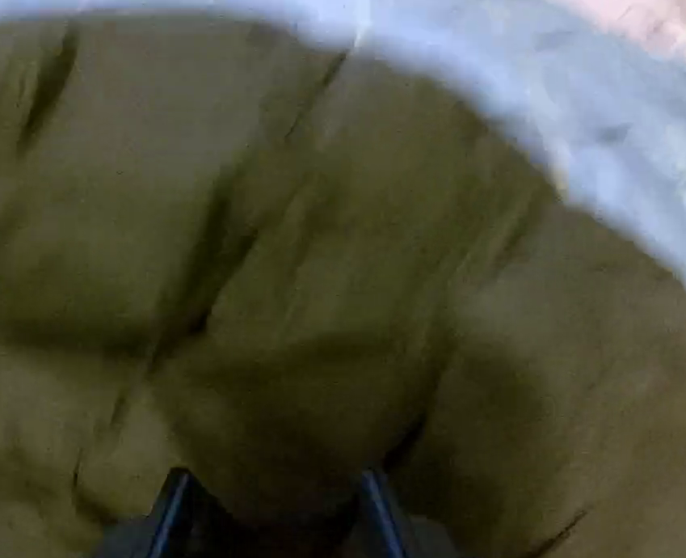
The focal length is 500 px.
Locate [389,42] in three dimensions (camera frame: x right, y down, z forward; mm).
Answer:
(44, -205, 395)

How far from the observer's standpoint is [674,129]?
39.8 centimetres

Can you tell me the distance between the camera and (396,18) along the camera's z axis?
1.412 feet

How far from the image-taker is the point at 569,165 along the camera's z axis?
1.074 feet

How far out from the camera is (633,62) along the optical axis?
0.469 metres

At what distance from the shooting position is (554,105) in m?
0.371

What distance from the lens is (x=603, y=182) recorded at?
32.5 centimetres

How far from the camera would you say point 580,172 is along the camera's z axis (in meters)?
0.326

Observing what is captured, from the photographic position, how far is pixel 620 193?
32.1cm

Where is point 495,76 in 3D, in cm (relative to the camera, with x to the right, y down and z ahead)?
(13.1, -17.3, 38.3)

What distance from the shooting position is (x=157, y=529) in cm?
7.8
